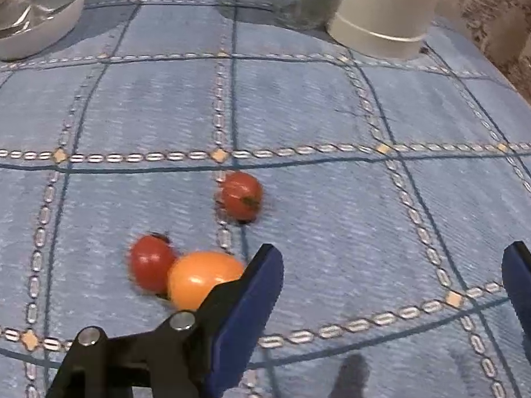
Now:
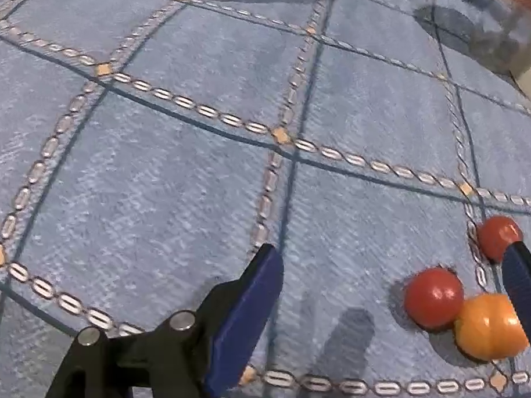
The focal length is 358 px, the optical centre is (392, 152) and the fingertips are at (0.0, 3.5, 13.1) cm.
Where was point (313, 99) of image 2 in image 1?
[86, 117]
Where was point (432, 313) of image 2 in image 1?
[144, 275]
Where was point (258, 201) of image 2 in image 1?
[40, 212]
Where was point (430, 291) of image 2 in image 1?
[139, 258]
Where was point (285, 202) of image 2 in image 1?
[59, 208]
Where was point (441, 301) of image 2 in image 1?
[148, 264]
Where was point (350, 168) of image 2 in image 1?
[109, 166]
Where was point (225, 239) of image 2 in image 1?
[21, 245]
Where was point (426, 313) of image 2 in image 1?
[140, 275]
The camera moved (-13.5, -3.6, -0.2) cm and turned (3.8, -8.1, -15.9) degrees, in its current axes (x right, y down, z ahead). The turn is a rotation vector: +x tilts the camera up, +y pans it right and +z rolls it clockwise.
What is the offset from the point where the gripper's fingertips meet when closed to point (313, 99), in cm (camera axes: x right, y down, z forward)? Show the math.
In image 1: (86, 117)
Lens distortion: too large to triangulate
Estimated depth ≈ 23.5 cm
Right of the camera ≈ -5.3 cm
Down from the camera ≈ -3.6 cm
From the fingertips = (right, down, depth) - fingertips = (-5.3, -3.6, 23.5) - (0.0, 3.5, 13.1) = (-5.3, -7.1, 10.4) cm
Would closing now pinch that exact spot? no
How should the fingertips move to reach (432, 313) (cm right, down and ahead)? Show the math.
In image 1: (144, 275)
Lens distortion: too large to triangulate
Estimated depth ≈ 15.1 cm
Right of the camera ≈ 1.8 cm
Down from the camera ≈ 7.4 cm
From the fingertips = (right, down, depth) - fingertips = (1.8, 7.4, 15.1) - (0.0, 3.5, 13.1) = (1.8, 3.9, 2.0) cm
Would closing now pinch that exact spot? no
